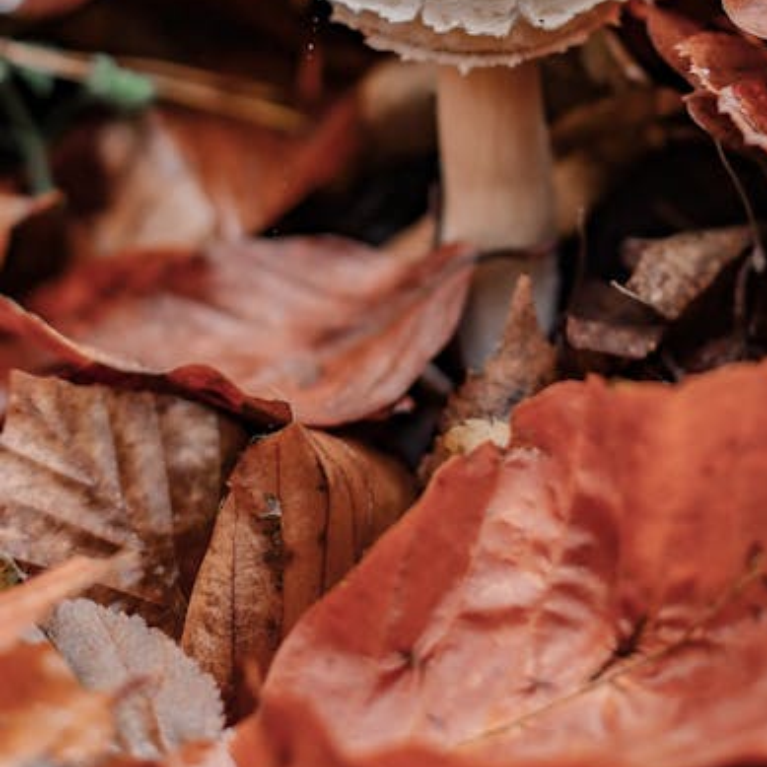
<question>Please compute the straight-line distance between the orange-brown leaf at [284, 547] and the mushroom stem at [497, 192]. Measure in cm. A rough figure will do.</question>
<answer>6</answer>
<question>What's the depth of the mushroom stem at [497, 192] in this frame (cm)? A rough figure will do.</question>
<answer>28</answer>
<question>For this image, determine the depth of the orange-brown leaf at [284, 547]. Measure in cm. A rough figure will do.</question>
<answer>23</answer>
